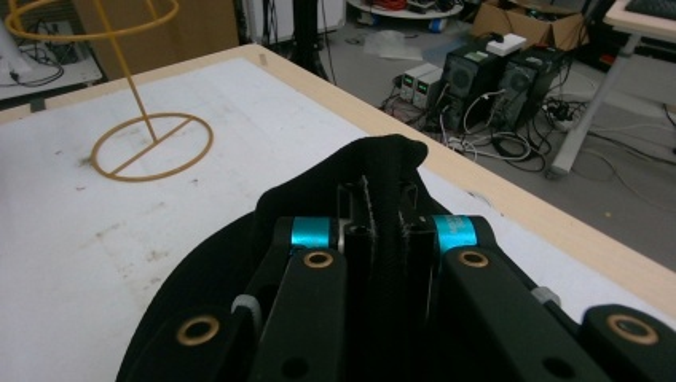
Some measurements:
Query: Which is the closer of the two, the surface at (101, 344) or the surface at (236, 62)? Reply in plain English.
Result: The surface at (101, 344) is in front.
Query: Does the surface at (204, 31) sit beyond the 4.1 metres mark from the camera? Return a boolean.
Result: False
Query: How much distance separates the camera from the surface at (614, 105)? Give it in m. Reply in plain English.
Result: 1.98 metres, roughly.
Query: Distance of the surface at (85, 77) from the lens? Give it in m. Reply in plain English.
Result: The depth is 1.81 metres.
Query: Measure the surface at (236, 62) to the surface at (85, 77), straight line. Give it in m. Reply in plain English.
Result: My estimate is 1.62 metres.
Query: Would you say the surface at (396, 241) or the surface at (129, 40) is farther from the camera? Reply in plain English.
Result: That would be the surface at (129, 40).
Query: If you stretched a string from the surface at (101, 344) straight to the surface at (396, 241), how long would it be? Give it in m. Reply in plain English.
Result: Looks like 0.31 metres.
